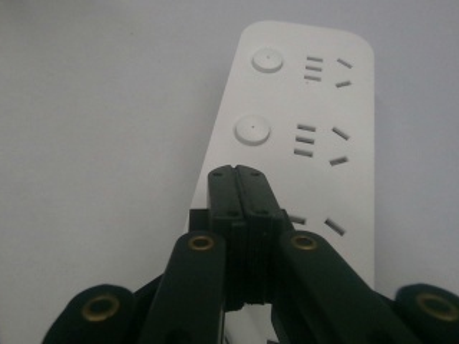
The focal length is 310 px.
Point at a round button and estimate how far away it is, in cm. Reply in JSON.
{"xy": [253, 128], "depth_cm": 13.1}
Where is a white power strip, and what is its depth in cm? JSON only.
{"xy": [294, 126], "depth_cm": 13.3}
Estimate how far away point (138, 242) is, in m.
0.142
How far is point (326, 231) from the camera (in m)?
0.111
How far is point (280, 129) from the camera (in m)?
0.132
